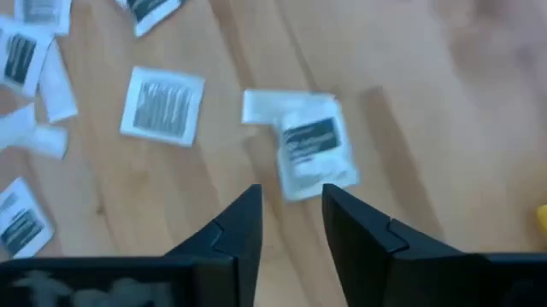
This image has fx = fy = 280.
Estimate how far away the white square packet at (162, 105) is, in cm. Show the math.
Physical size ≈ 5.0 cm
Endpoints: (155, 139), (170, 72)
Size in pixels = sqrt((170 - 155)^2 + (139 - 72)^2) = 69 px
Depth = focal length * physical size / size in pixels = 280 * 5.0 / 69 = 20.3 cm
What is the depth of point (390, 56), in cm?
17.9
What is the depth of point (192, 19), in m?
0.199
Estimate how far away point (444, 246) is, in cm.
6.3
